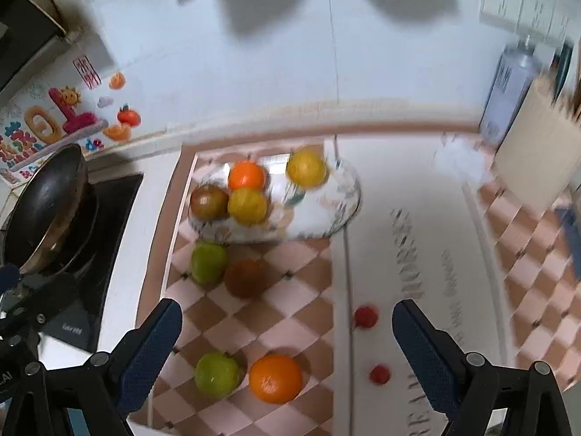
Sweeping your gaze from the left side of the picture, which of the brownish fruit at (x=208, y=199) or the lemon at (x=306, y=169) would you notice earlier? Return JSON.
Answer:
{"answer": "the brownish fruit"}
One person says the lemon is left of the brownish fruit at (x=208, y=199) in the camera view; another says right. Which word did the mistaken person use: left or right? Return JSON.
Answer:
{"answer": "left"}
